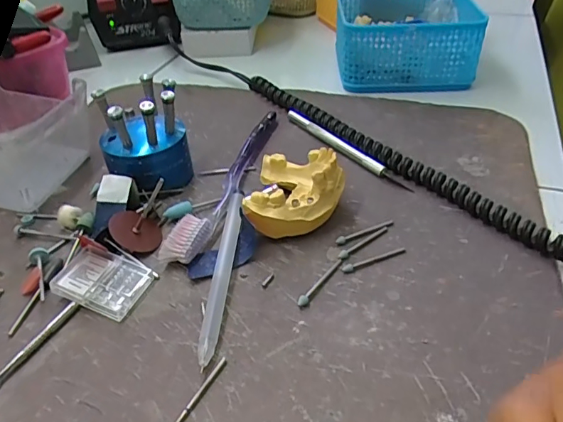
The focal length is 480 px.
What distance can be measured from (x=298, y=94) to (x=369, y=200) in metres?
0.159

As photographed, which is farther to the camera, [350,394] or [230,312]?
[230,312]

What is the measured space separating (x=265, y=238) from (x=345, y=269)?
5.3 centimetres

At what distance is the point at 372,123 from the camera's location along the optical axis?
41.3 centimetres

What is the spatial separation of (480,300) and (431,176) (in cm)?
10.5

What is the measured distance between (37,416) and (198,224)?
0.129m

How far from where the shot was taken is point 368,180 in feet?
1.125

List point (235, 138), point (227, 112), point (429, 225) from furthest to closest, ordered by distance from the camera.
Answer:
point (227, 112) > point (235, 138) > point (429, 225)

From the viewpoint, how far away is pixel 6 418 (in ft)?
0.695

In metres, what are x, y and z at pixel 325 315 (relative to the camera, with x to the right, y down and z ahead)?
(0.023, 0.055, 0.250)

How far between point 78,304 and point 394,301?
169 mm

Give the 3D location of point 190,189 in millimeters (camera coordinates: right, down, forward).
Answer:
(-66, -16, 346)

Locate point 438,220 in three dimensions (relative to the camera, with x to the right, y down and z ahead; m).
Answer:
(0.100, 0.006, 0.306)

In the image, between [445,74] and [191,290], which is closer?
[191,290]

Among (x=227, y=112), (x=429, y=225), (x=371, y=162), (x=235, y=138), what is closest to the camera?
(x=429, y=225)

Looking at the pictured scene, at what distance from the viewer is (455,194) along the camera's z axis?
1.049ft

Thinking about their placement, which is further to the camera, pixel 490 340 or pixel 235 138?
pixel 235 138

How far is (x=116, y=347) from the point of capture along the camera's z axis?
240mm

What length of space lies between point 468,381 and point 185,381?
130 millimetres

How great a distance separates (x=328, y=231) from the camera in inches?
11.84

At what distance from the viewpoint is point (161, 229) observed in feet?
1.021

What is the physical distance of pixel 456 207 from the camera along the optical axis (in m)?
0.313

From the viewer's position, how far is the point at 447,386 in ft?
0.706
